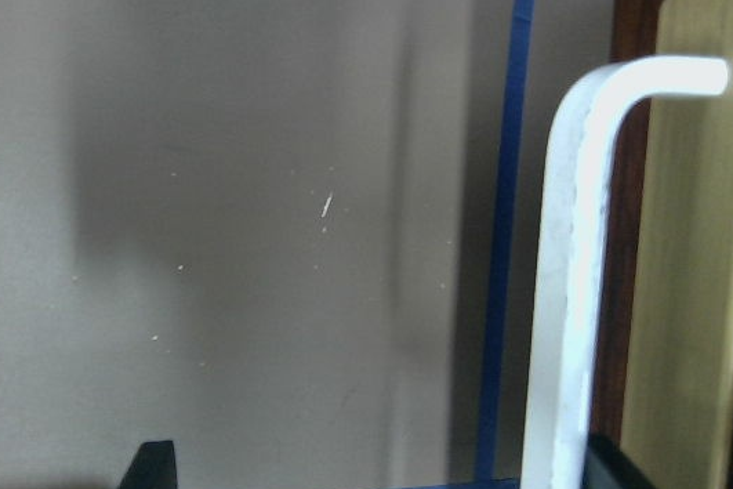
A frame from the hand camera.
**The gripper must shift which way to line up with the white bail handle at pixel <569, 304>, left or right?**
That's right.

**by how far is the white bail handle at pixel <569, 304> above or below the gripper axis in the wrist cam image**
41 millimetres up.

